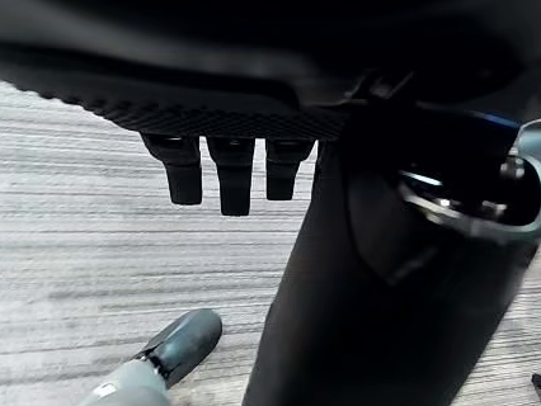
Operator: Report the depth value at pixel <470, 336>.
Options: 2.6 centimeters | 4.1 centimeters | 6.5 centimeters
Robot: 6.5 centimeters
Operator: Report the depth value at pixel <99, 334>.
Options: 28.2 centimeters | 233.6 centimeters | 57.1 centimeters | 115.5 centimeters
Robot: 57.1 centimeters
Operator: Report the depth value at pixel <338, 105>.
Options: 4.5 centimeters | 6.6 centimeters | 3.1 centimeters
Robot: 6.6 centimeters
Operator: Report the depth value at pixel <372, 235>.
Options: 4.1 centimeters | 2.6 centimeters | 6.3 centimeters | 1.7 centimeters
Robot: 6.3 centimeters
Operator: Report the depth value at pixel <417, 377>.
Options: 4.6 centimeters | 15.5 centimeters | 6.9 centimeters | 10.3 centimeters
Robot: 6.9 centimeters
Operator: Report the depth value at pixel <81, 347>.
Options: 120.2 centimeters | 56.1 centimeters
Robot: 56.1 centimeters
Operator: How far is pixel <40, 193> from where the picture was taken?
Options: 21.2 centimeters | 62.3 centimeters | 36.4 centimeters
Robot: 62.3 centimeters
